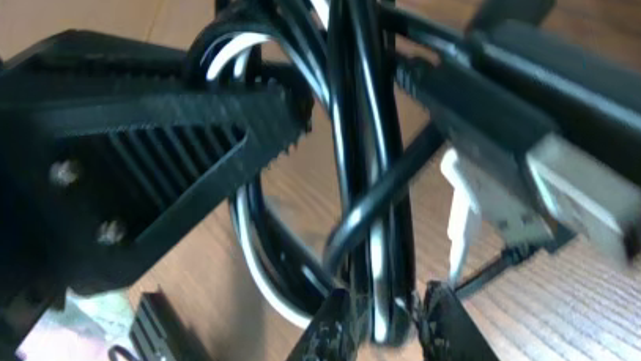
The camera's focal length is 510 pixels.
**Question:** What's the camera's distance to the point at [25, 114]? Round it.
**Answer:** The camera is 5in from the point at [25, 114].

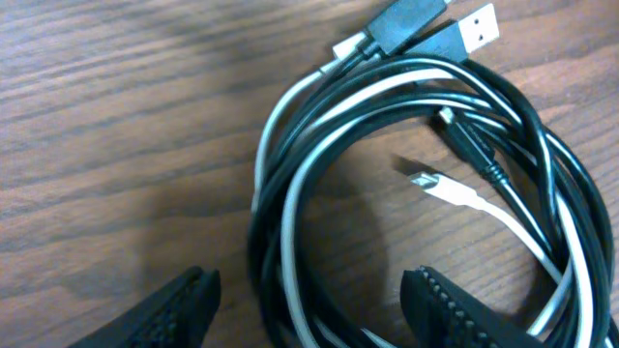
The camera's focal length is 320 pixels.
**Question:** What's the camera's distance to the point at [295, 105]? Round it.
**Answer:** The camera is 5in from the point at [295, 105].

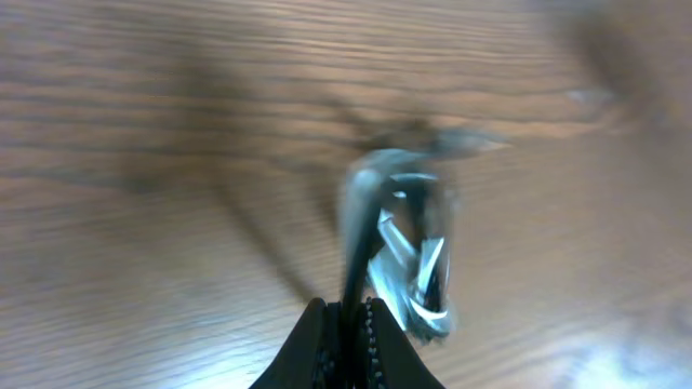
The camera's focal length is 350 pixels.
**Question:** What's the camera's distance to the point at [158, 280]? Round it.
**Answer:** The camera is 7in from the point at [158, 280].

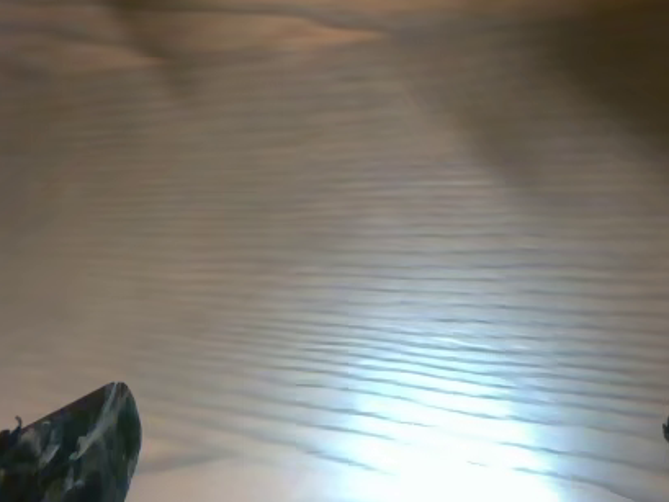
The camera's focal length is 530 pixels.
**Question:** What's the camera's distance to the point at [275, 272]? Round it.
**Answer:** The camera is 9in from the point at [275, 272].

